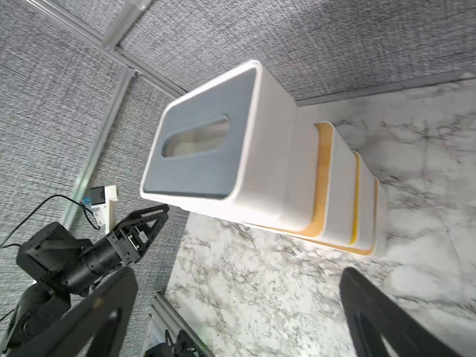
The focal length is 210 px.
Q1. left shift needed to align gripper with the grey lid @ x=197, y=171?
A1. yes

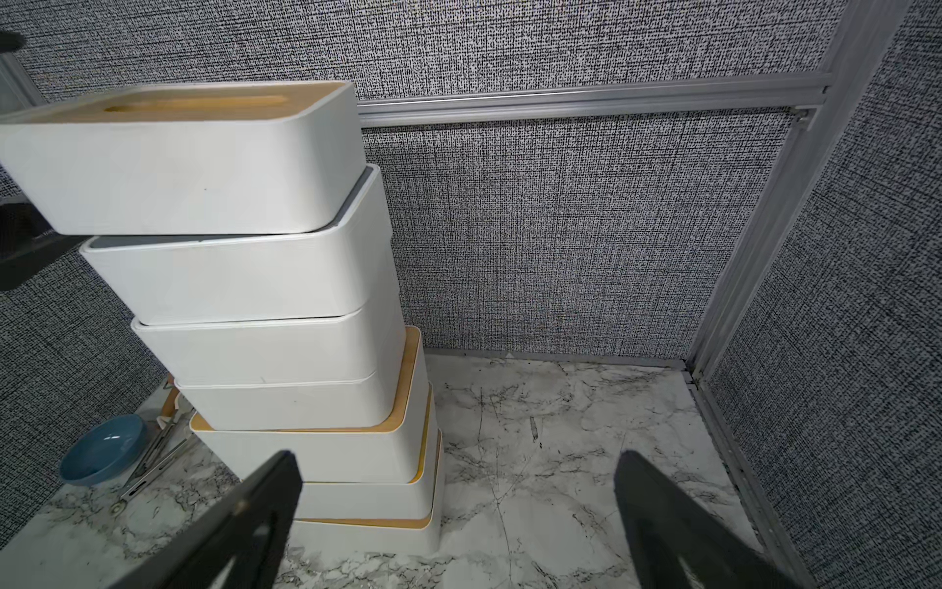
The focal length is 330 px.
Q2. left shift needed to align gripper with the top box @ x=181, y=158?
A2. yes

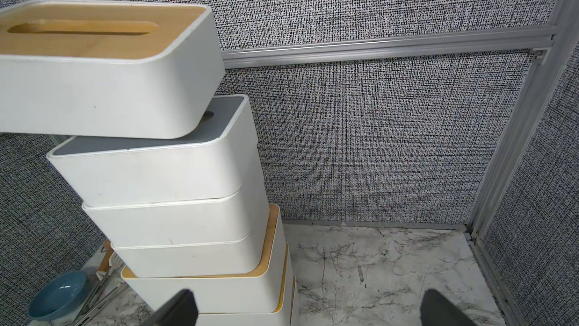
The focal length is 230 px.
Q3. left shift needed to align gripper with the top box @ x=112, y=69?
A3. yes

